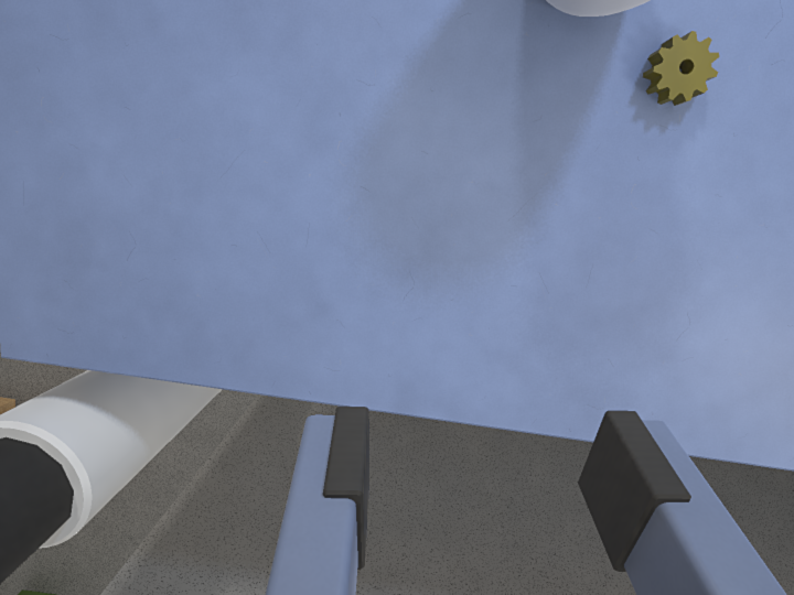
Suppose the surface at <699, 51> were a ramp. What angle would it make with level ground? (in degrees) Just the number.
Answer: 0
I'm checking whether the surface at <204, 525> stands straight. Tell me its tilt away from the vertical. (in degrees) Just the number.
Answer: 0
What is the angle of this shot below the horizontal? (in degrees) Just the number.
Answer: 78
